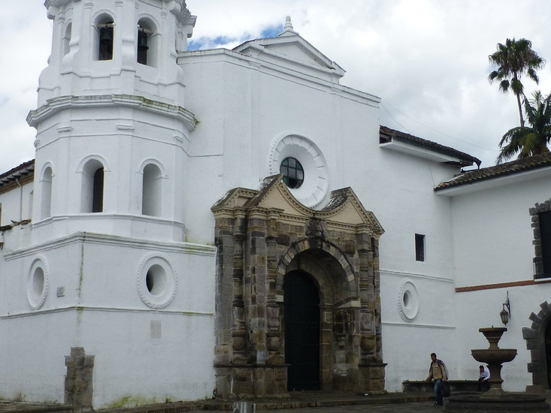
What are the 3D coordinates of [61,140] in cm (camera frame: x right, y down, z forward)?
(-569, -175, 1999)

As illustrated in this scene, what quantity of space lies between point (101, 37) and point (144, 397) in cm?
1013

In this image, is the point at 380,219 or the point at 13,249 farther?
the point at 380,219

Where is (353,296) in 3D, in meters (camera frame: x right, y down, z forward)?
(2.29, 2.66, 22.43)

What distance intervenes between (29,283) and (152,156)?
4.65 m

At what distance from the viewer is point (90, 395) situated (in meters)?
17.6

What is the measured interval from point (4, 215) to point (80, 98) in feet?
28.5

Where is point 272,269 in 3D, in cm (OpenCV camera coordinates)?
(-8, 170, 2058)

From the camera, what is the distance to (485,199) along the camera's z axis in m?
26.7

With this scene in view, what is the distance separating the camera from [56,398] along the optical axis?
59.4ft

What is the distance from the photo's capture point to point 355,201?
916 inches

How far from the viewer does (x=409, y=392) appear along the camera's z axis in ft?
78.7

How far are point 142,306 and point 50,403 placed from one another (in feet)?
10.3

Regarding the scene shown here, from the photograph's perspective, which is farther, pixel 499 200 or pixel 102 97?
pixel 499 200

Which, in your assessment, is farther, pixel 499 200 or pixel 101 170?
pixel 499 200

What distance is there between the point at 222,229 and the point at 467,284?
406 inches

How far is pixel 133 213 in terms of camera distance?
19474 mm

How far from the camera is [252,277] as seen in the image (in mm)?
20280

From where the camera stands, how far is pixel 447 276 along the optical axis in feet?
88.1

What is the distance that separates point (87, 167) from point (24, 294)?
379 centimetres

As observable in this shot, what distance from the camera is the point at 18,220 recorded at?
25366 millimetres
